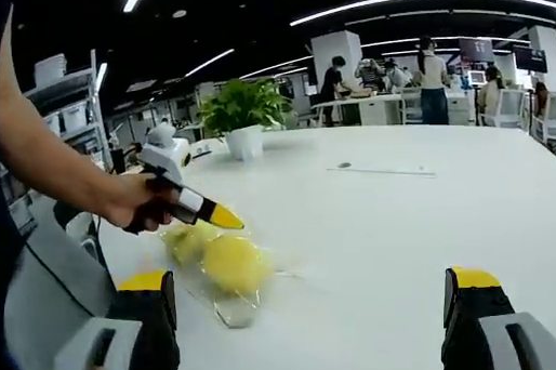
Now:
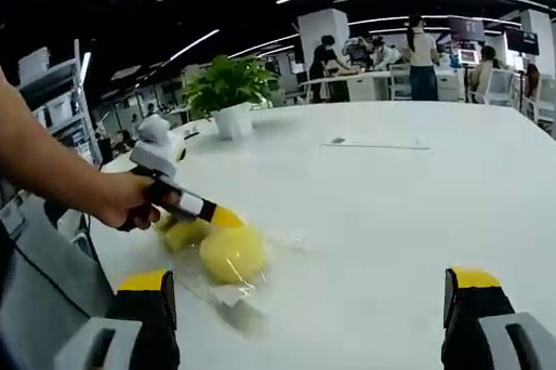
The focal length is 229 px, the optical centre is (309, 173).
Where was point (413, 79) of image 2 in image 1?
[424, 102]
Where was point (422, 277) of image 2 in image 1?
[421, 296]
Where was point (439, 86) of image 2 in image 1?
[450, 108]
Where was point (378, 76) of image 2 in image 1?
[389, 99]
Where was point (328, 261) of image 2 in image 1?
[330, 279]
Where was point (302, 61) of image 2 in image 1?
[315, 82]
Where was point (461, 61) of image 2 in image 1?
[471, 82]
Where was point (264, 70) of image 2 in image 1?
[277, 93]
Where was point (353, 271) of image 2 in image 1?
[353, 289]
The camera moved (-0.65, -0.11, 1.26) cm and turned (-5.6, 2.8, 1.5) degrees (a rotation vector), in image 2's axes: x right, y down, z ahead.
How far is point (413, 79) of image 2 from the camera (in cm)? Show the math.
In image 1: (424, 102)
Lens distortion: too large to triangulate
Estimated depth ≈ 222.2 cm
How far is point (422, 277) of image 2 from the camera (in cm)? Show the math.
In image 1: (421, 296)
Lens distortion: too large to triangulate
Estimated depth ≈ 19.3 cm
